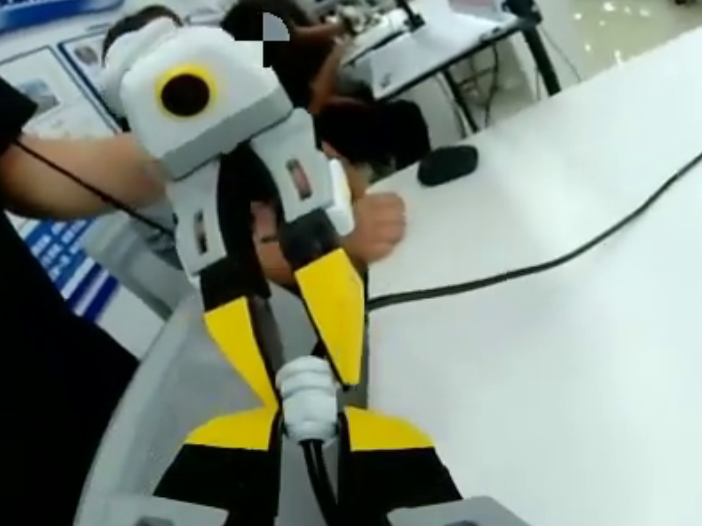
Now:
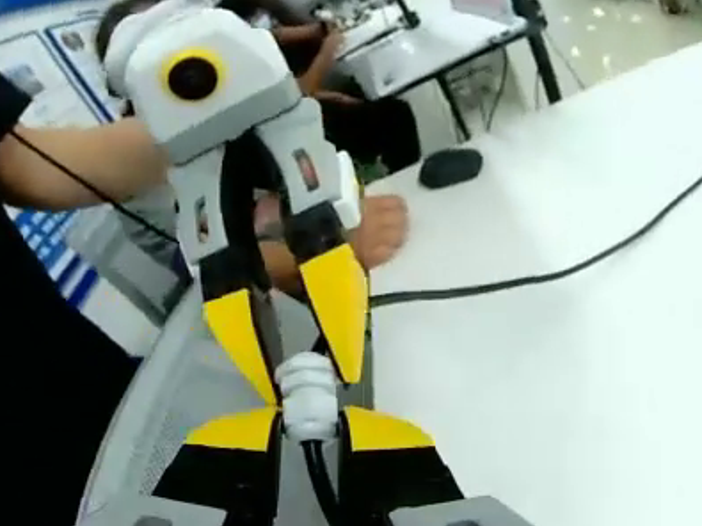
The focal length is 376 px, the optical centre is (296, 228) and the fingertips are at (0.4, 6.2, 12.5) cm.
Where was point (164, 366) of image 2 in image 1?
[163, 367]
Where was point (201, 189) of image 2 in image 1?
[199, 202]
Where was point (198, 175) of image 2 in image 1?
[195, 188]
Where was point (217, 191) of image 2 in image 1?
[214, 203]
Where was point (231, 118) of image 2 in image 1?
[225, 131]
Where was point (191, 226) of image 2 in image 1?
[189, 238]
